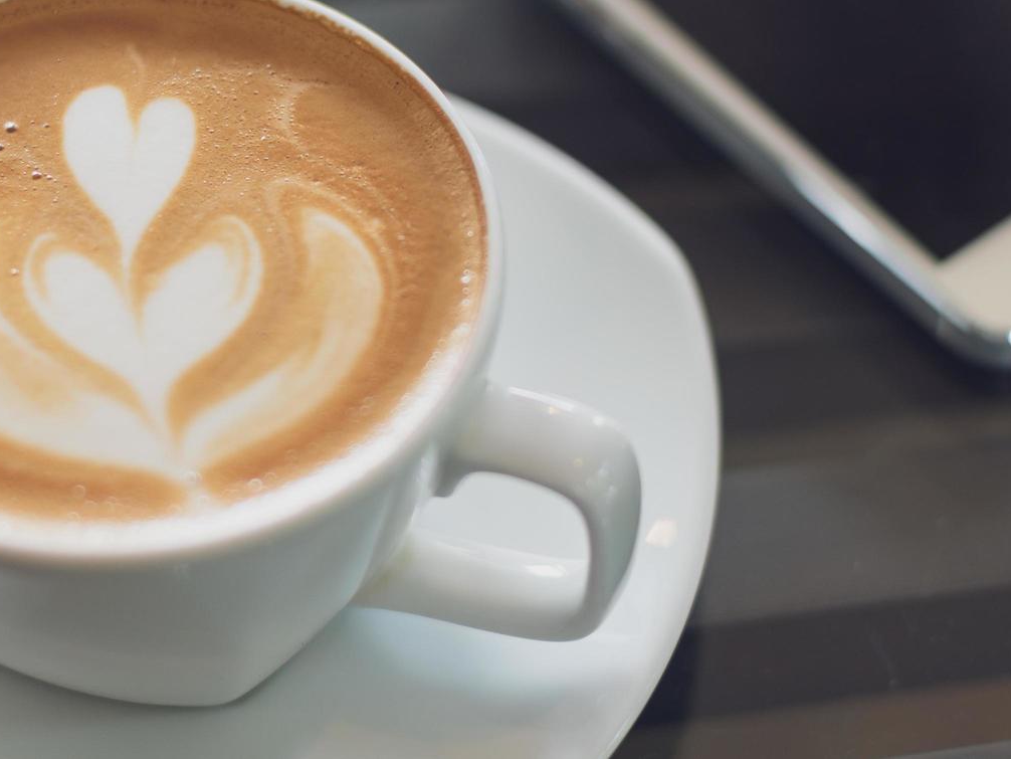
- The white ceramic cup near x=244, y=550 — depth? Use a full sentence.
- The z-distance from the camera to the white ceramic cup near x=244, y=550 is 0.297 metres.
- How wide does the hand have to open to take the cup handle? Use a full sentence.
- The width of the cup handle is 0.029 metres.
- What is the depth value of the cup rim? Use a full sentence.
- The camera depth at the cup rim is 0.300 metres.
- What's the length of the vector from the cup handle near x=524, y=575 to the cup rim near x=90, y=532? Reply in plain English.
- Straight-line distance, the cup handle near x=524, y=575 to the cup rim near x=90, y=532: 0.064 metres.
